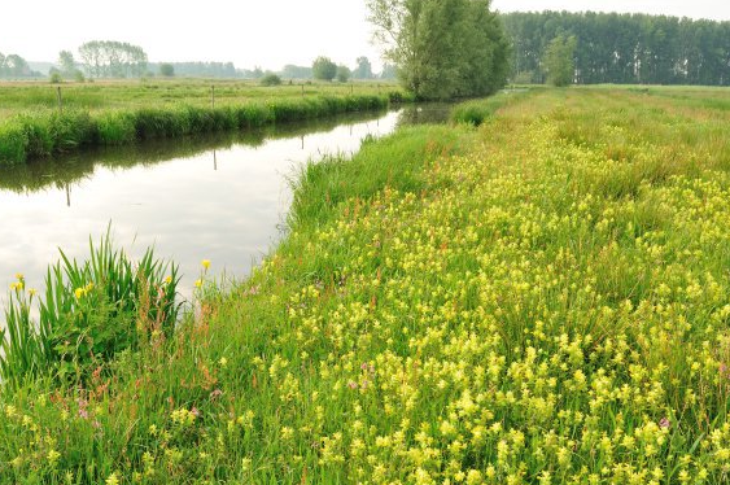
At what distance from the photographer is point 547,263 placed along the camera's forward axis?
6.44 metres

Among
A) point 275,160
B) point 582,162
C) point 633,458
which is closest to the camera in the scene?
point 633,458

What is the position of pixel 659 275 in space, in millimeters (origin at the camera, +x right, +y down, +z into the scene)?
(2952, 348, 5877)

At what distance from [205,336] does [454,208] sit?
18.1ft

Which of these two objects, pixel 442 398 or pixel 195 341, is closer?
pixel 442 398

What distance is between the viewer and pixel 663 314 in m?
4.91

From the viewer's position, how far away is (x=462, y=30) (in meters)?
65.8

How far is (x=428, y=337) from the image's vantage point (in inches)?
179

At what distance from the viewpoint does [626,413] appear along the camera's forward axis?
3.69 m

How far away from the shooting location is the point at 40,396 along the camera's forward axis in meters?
3.52

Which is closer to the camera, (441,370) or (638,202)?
(441,370)

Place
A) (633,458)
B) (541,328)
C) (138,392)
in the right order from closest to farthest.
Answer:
(633,458) < (138,392) < (541,328)

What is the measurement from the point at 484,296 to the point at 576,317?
2.65 ft

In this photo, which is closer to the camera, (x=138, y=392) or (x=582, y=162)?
(x=138, y=392)

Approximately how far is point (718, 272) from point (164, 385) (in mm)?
5510

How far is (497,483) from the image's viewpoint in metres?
3.07

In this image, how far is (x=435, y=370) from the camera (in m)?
3.96

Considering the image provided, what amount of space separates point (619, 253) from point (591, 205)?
2546mm

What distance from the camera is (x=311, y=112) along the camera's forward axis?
136 ft

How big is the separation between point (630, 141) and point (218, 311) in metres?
13.8

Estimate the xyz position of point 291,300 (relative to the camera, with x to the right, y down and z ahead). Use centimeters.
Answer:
(-81, 63, 599)

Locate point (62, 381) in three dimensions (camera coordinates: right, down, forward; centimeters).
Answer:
(-226, 104, 392)

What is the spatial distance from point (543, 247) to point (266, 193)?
29.7ft
